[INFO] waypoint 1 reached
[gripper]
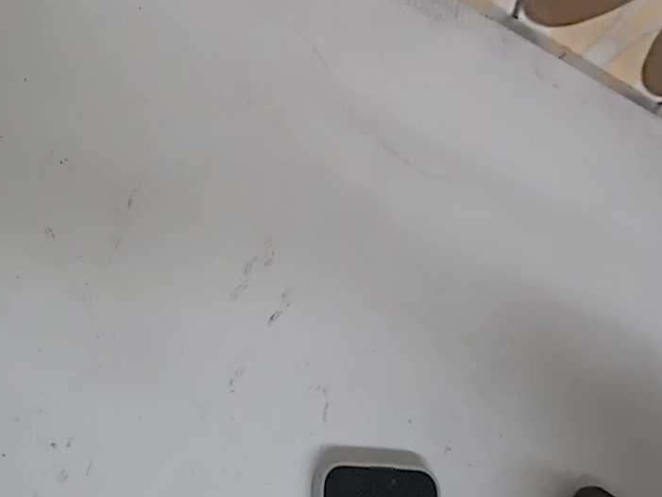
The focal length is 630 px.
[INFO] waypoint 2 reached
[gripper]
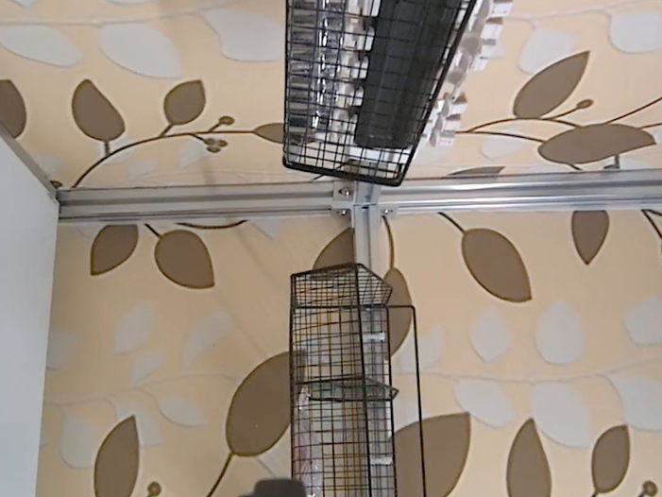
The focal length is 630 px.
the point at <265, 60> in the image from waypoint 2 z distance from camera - 25.3 in
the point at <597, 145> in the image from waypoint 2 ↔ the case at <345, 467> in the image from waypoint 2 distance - 18.9 in
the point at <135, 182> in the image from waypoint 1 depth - 13.3 in
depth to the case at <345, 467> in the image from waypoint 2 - 28.0 in
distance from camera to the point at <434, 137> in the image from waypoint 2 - 17.5 in
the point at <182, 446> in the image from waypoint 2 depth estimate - 30.6 in
